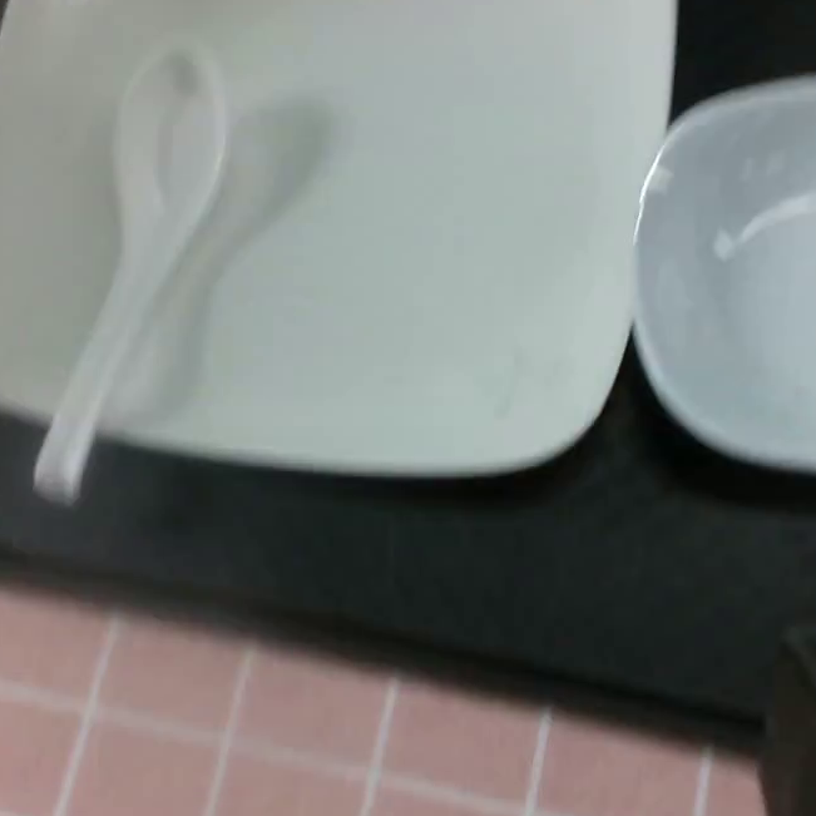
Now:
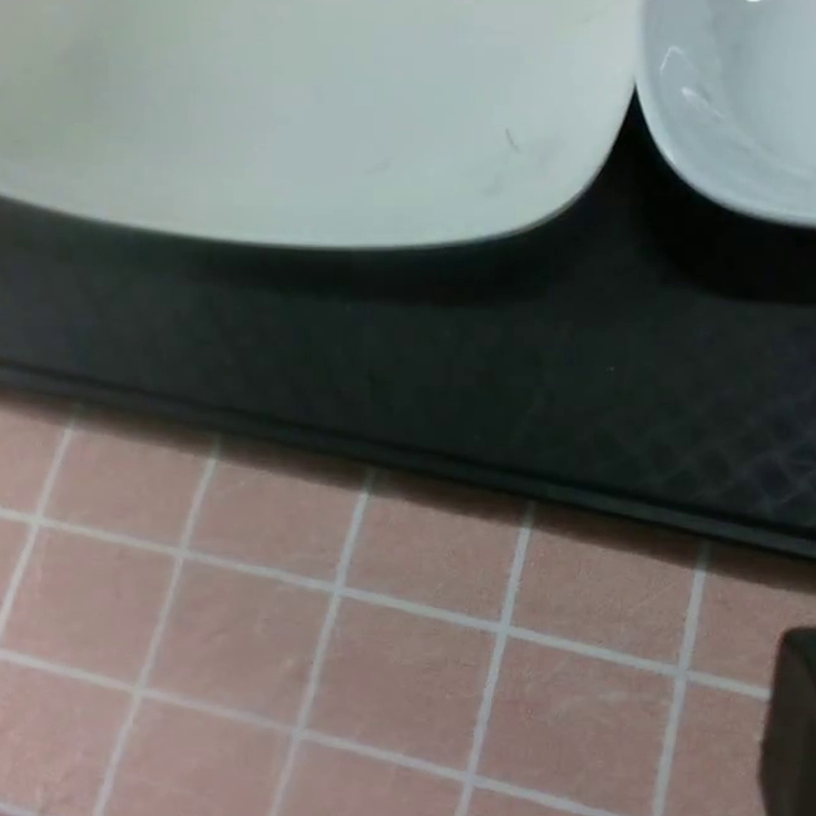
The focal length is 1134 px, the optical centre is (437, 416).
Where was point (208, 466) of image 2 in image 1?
[247, 661]
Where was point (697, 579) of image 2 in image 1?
[703, 771]
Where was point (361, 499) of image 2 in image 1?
[391, 692]
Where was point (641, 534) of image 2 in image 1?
[648, 731]
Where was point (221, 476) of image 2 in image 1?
[260, 670]
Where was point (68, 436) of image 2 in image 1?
[114, 633]
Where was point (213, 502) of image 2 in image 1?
[254, 693]
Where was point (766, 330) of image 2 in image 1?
[759, 536]
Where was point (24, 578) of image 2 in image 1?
[82, 769]
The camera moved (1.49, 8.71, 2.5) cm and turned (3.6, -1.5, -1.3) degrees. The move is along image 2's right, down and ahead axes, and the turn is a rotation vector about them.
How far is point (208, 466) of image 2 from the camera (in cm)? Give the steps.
Match in image 1: (247, 661)
Lens distortion: small
Without the rotation = (247, 661) rotated by (-3.6, 1.5, 1.3) degrees = (268, 731)
Shift in y = 731 - 466 = 265 px
Pixels from centre = 731 - 416 = 315 px
Depth = (focal length · move down - pixels from centre · move ahead) / shift = (1134 · 8.71 - 315 · 2.5) / 265 = (9877.14 - 787.5) / 265 = 9089.64 / 265 = 34.3 cm
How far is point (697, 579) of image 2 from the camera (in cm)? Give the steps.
Match in image 1: (703, 771)
Lens distortion: small
Without the rotation = (703, 771) rotated by (-3.6, 1.5, 1.3) degrees = (732, 860)
Shift in y = 860 - 579 = 281 px
Pixels from centre = 860 - 416 = 444 px
Depth = (focal length · move down - pixels from centre · move ahead) / shift = (1134 · 8.71 - 444 · 2.5) / 281 = (9877.14 - 1110) / 281 = 8767.14 / 281 = 31.2 cm
